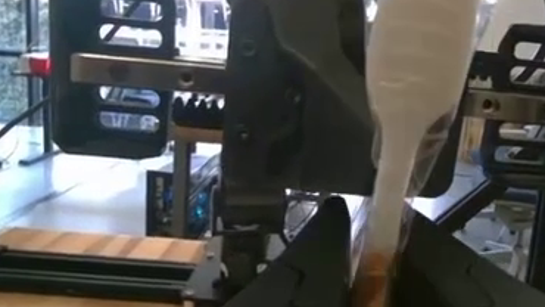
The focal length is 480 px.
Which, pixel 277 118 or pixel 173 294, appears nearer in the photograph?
pixel 277 118

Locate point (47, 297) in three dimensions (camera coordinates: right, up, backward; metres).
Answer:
(-0.264, -0.170, -0.601)

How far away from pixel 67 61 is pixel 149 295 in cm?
48.5

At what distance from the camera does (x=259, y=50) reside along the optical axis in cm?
14.2

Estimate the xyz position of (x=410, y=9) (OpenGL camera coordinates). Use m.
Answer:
(0.022, 0.023, -0.073)

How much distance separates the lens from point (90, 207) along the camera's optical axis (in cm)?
331.7

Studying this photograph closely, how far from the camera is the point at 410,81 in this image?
76mm

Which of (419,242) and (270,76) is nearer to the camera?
(419,242)

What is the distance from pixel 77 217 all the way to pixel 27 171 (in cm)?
121.4

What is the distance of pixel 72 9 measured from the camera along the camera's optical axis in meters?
0.156

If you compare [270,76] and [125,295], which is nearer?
[270,76]

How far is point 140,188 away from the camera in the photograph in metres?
3.700

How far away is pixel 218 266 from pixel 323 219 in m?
0.551

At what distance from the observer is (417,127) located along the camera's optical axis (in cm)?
7.7

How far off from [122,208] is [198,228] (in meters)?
1.375

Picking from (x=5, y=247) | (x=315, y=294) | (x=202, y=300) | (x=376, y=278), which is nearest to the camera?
(x=315, y=294)

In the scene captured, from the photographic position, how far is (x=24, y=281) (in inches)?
24.06

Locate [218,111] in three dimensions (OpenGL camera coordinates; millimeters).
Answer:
(-18, 14, -166)

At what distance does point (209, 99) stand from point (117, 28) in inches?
1.50

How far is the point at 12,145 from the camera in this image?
4328 millimetres

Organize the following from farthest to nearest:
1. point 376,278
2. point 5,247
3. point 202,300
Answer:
point 5,247 → point 202,300 → point 376,278

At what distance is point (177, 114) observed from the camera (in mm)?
169

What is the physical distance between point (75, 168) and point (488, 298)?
172.23 inches
